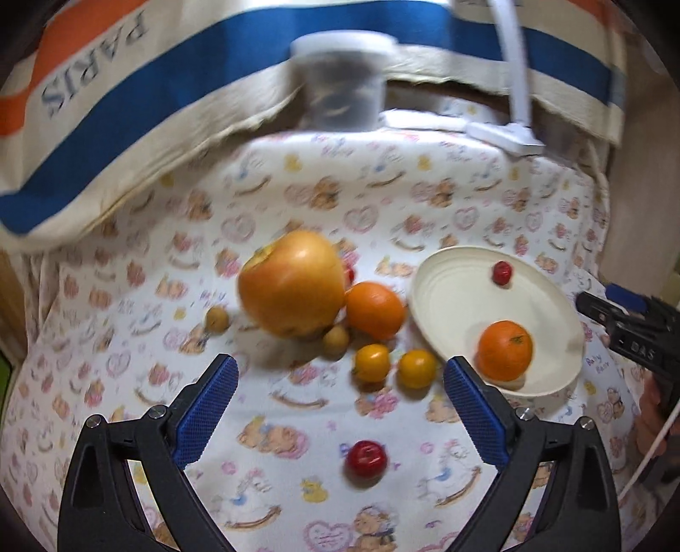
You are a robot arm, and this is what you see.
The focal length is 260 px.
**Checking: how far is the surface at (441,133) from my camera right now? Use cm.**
25.2 cm

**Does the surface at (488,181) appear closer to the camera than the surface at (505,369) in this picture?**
nope

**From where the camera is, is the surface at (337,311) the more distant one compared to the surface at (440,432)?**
yep

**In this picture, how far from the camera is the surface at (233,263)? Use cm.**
27.6 cm

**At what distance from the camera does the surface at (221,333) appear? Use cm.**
22.2 cm

